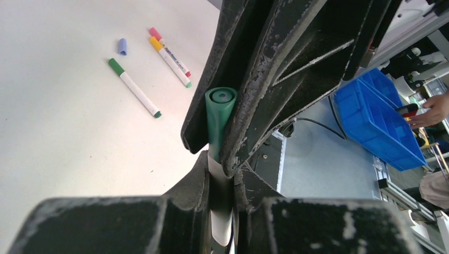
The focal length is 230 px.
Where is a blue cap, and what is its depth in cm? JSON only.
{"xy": [122, 42], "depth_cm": 39.9}
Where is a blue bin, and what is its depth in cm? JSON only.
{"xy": [376, 126], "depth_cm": 65.4}
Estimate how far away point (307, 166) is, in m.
0.54
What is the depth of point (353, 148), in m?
0.72
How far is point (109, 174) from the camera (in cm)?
29.9
